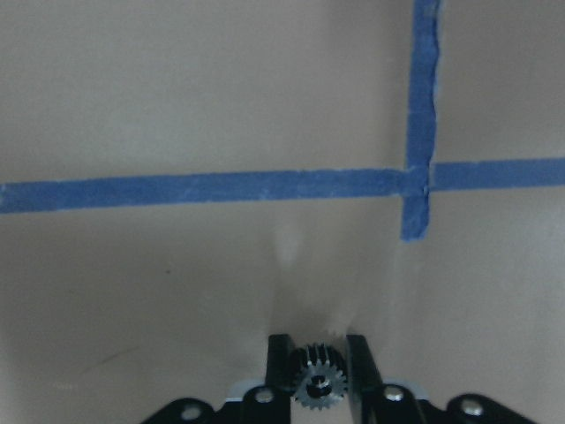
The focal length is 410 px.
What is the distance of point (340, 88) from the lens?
131mm

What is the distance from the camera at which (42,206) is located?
136mm

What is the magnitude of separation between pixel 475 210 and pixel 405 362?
6.5 cm

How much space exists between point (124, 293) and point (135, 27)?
88 millimetres

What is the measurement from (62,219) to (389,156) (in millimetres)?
112

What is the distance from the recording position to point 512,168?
0.464 ft

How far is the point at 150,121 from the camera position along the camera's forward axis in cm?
13.0

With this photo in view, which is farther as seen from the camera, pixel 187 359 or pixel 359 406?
pixel 187 359

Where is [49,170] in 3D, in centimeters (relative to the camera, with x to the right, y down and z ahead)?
(-7.6, -1.4, 13.3)

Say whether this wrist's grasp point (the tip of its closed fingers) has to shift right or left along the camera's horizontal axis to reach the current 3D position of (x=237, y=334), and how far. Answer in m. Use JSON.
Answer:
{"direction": "left", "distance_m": 0.030}

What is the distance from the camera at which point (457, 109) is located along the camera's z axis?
0.442ft

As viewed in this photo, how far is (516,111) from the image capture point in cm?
13.6

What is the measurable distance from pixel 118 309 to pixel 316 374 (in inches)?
2.93

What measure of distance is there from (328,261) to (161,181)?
64 mm

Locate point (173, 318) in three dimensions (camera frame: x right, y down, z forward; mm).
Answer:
(-41, 38, 150)

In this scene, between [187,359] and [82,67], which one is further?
[187,359]

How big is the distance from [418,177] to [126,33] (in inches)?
4.09

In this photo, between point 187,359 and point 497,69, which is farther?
point 187,359

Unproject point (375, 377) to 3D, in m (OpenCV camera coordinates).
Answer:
(0.028, 0.050, 0.125)

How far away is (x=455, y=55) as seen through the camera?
0.426 ft

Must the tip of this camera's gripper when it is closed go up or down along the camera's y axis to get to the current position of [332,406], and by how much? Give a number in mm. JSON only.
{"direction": "down", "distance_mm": 20}

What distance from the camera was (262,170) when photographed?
0.448ft

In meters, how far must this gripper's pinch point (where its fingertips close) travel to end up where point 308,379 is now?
0.015

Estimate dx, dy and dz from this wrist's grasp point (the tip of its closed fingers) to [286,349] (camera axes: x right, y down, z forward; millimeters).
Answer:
(-12, -9, -15)

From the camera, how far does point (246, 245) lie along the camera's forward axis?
0.471 ft
